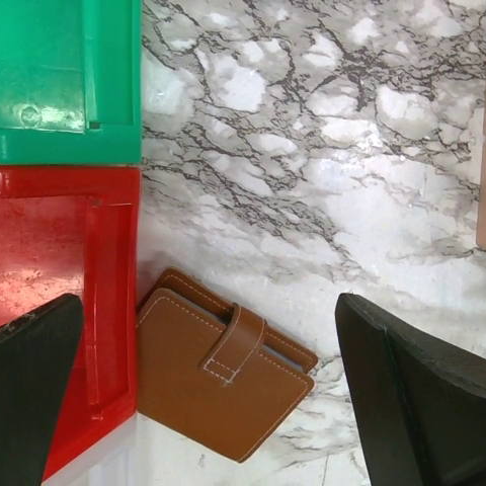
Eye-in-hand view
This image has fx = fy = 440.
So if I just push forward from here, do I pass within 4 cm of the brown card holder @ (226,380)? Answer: nope
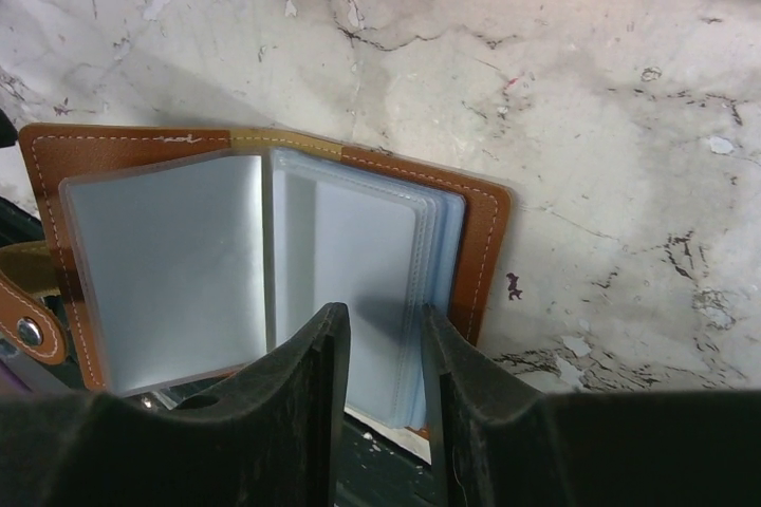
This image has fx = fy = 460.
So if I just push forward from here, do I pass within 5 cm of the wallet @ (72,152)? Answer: nope
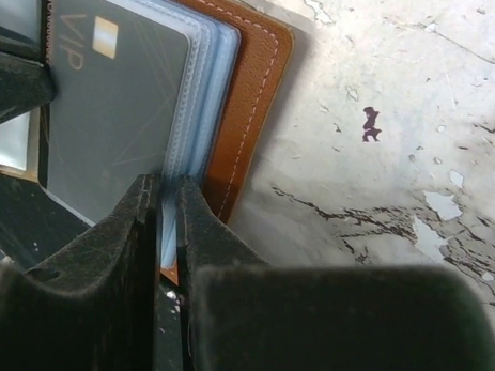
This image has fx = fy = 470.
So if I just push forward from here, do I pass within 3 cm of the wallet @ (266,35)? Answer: nope
